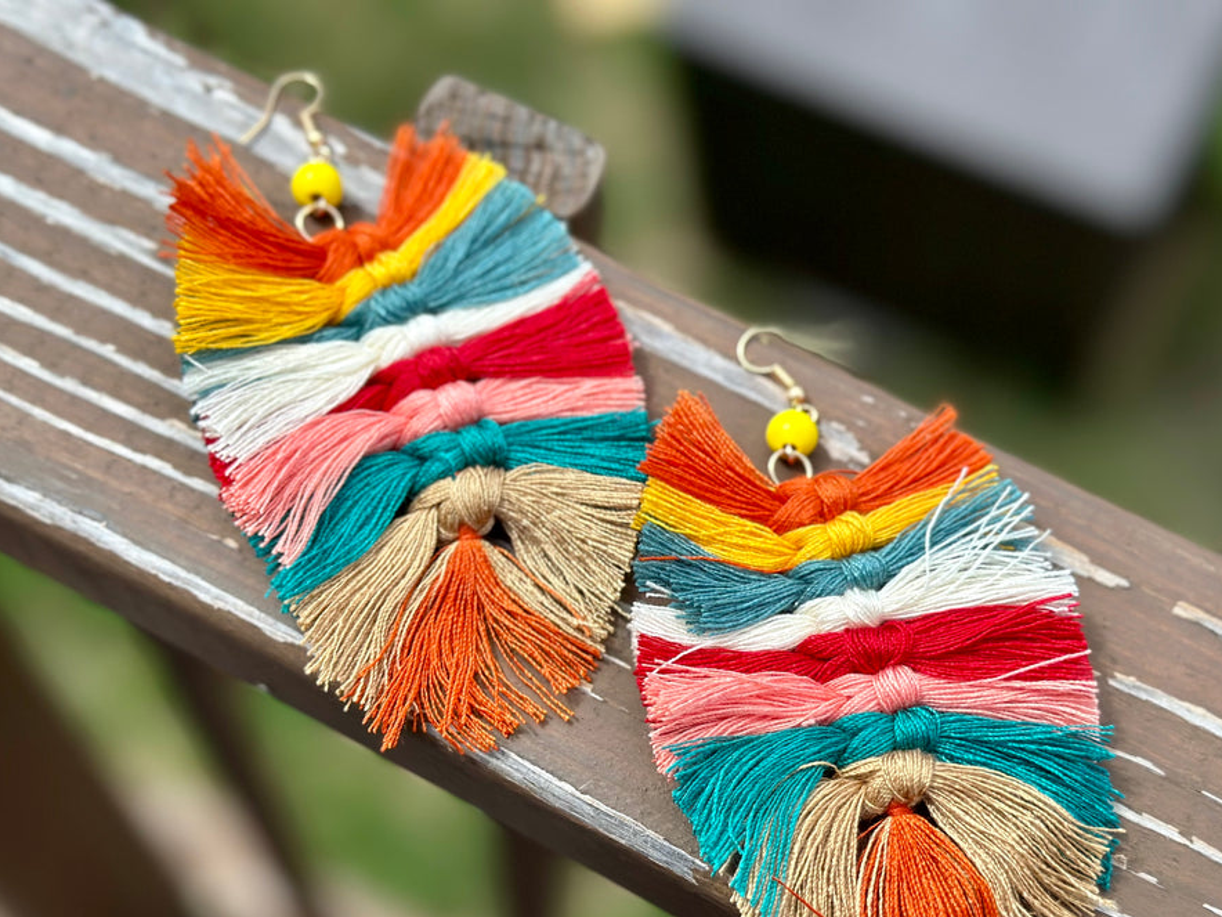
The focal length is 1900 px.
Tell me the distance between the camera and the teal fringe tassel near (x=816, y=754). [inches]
roughly 9.7 in
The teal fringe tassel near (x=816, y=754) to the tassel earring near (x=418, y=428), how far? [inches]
roughly 2.7 in
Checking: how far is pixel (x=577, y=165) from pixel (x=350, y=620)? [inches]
roughly 3.0 in
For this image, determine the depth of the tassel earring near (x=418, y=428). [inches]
roughly 10.2 in
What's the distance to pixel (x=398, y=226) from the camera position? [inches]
roughly 10.6 in
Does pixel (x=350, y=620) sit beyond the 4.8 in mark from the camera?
yes
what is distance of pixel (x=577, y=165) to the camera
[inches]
roughly 10.9 in
